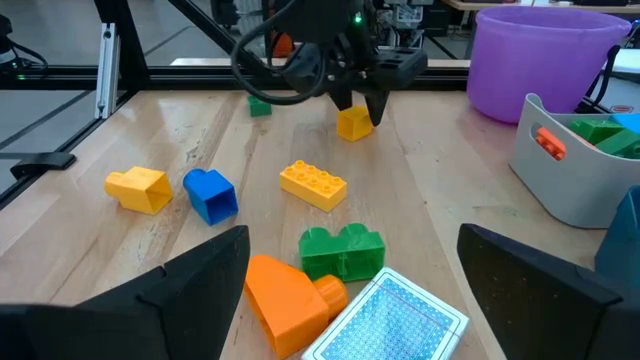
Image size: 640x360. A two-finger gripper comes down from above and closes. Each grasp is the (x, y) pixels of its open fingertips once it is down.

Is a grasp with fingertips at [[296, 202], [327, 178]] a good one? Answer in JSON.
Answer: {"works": true}

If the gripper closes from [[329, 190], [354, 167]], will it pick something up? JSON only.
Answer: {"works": false, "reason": "finger_hits_object"}

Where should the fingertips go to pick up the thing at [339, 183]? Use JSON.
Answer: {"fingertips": [[315, 212], [348, 188]]}

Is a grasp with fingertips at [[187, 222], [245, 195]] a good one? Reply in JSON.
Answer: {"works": true}

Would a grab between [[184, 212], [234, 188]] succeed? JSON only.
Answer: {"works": true}

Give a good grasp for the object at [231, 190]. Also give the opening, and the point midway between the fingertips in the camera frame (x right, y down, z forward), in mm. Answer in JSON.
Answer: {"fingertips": [[167, 206], [254, 199]], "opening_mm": 83, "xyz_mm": [-107, 21, 314]}

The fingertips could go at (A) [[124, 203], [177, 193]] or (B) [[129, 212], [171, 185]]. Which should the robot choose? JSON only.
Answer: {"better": "B", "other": "finger_hits_object"}

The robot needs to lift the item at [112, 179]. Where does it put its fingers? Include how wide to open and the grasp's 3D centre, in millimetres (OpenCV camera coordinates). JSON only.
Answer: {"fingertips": [[126, 223], [173, 177]], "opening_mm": 73, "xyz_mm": [-168, 17, 318]}

